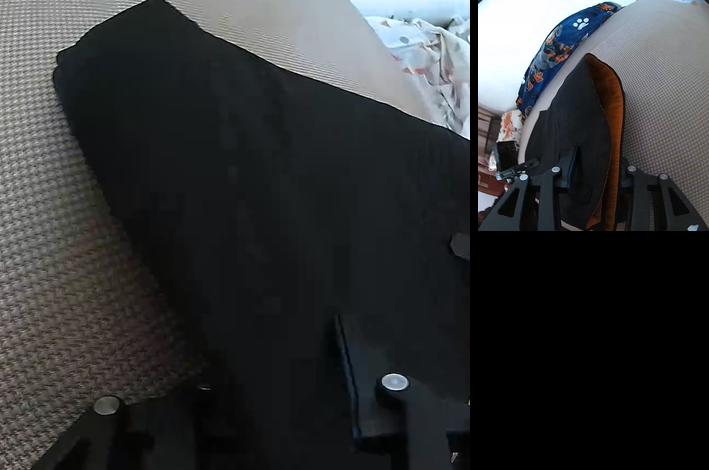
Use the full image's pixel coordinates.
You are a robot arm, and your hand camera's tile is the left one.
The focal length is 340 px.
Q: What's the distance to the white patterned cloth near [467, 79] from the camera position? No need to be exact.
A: 28 inches
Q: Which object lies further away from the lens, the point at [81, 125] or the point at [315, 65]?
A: the point at [315, 65]
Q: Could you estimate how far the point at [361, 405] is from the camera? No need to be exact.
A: 3 inches
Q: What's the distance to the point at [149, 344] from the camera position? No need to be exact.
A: 4 inches
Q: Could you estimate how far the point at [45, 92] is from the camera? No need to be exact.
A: 4 inches
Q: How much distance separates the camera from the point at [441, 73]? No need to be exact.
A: 30 inches
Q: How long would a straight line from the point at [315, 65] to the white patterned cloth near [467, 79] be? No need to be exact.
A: 31 inches
